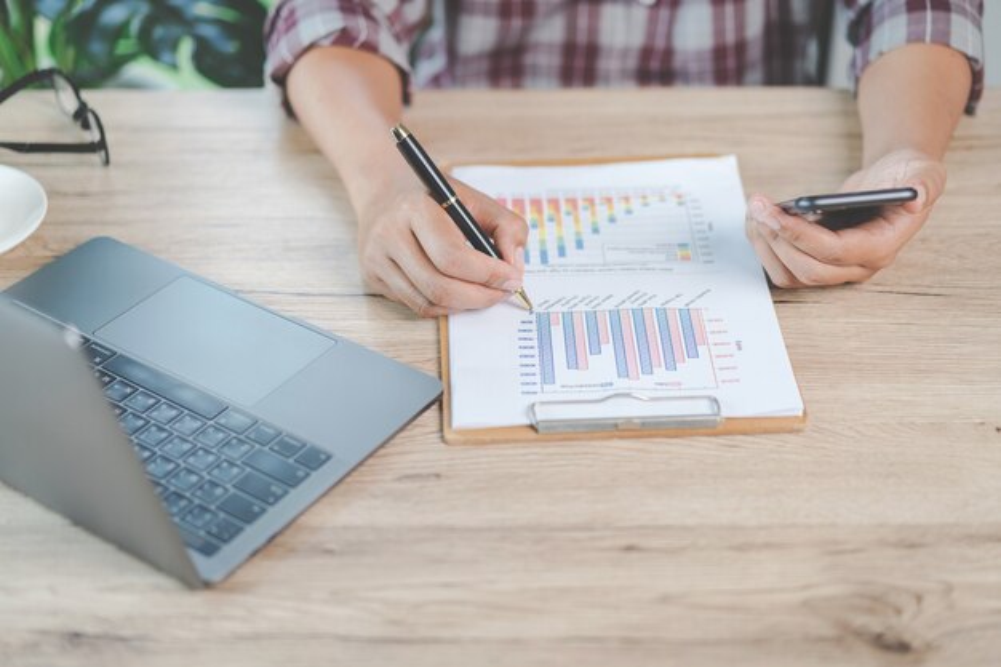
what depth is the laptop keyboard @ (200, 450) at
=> Depth: 39.7 in.
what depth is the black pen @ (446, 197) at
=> Depth: 44.5 in.
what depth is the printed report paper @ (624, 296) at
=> Depth: 45.0 in.
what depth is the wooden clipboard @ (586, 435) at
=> Depth: 40.9 in.
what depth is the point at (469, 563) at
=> Depth: 37.9 in.
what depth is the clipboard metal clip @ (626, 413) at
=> Depth: 41.1 in.
